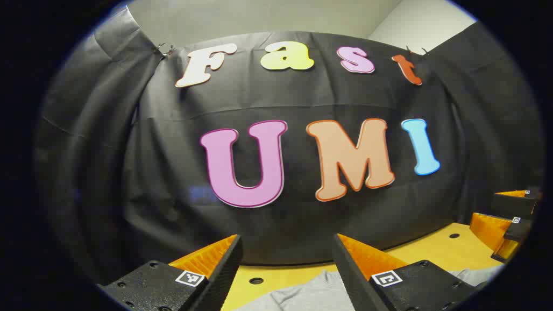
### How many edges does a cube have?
12 edges

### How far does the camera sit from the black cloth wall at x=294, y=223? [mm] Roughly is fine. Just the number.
545

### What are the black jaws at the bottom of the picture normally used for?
Gripping and holding objects

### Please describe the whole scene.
A wide-angle view shows large colourful letters fixed to a dark cloth backdrop in two rows. Below it is a yellow surface with some dark round spots and a pale crumpled cloth. Black gripper jaws with orange parts and square black-and-white markers reach in from the bottom.

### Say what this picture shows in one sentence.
Colourful letters spelling "Fast UMI" hang on a black cloth backdrop, seen from above a gripper's two jaws.

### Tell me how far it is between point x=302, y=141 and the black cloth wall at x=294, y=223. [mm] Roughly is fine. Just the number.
324

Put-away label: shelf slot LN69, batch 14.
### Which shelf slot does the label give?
LN69

